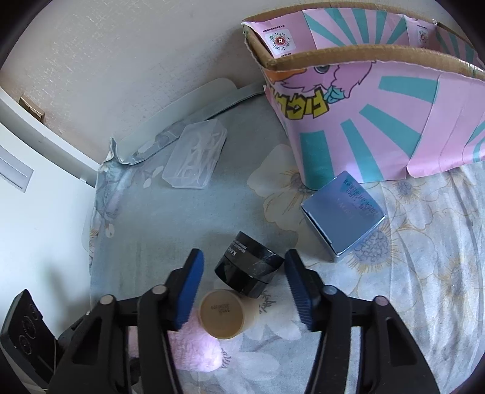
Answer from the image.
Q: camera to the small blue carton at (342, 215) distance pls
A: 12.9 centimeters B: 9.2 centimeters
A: B
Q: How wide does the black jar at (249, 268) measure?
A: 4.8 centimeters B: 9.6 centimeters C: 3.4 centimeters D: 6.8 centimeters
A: C
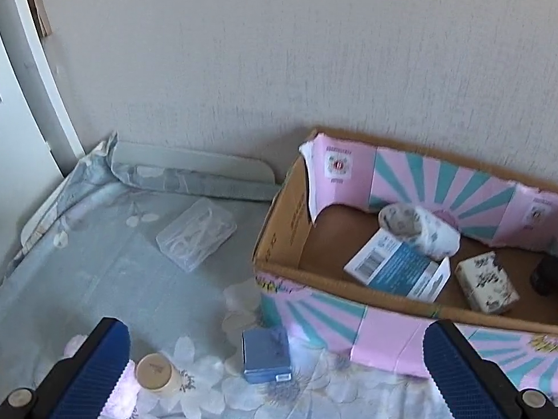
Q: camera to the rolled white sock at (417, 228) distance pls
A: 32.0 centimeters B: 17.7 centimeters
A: A
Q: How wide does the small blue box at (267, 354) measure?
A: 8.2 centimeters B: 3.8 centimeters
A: B
